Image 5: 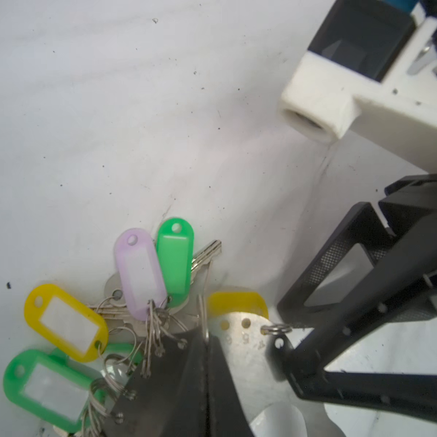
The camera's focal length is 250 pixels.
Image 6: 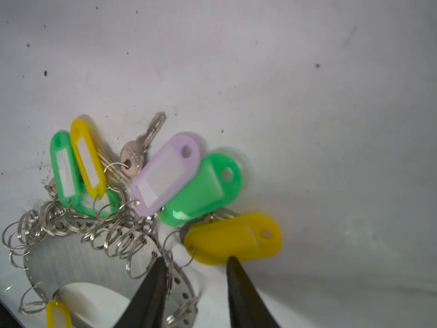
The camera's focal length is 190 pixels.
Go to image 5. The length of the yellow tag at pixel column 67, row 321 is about 0.047 m.
